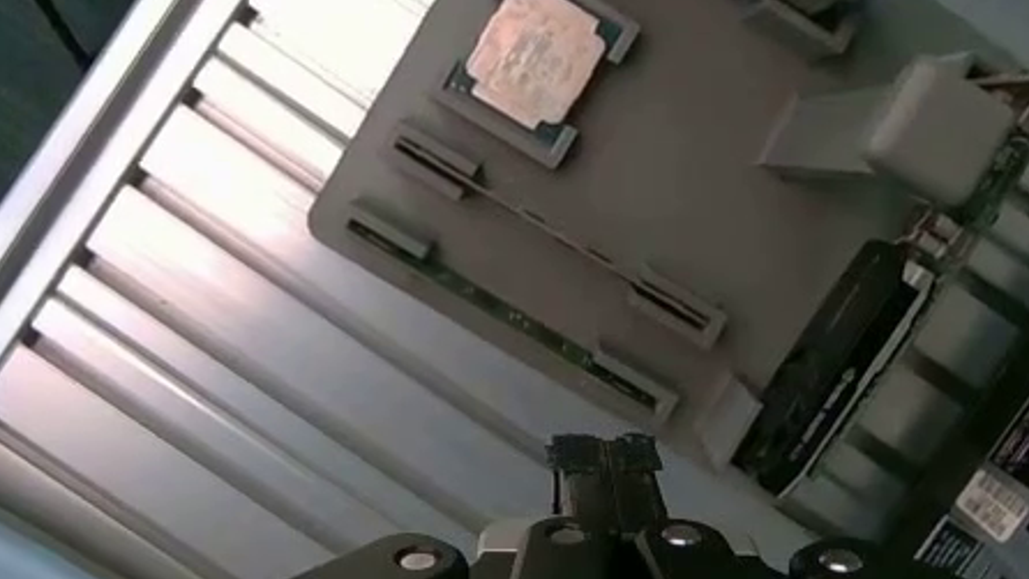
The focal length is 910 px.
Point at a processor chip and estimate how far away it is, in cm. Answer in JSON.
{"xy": [536, 56], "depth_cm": 34.7}
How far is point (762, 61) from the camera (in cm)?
36.0
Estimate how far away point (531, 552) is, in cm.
10.1
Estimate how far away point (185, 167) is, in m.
0.368
